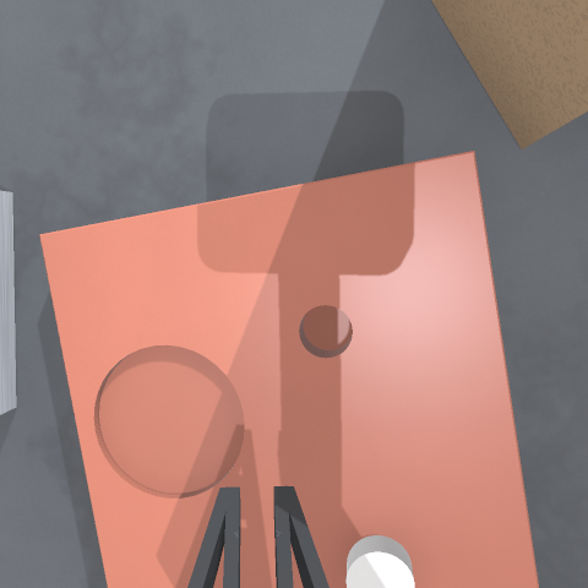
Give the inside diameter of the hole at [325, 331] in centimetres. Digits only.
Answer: 1.4
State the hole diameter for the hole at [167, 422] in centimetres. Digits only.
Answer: 4.5
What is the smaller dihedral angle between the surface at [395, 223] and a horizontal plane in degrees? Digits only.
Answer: 0
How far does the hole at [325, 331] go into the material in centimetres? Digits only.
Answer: 1.1
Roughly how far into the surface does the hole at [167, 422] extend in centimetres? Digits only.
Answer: 0.3
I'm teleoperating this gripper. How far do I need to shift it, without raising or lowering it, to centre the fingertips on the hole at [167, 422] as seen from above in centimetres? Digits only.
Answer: 3.2
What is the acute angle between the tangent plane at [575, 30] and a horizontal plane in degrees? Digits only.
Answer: 90
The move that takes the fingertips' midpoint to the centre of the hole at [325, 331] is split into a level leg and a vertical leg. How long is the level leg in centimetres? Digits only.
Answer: 3.5
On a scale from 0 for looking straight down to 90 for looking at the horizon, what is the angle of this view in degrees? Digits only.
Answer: 8
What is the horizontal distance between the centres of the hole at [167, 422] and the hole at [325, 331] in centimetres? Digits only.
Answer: 5.2
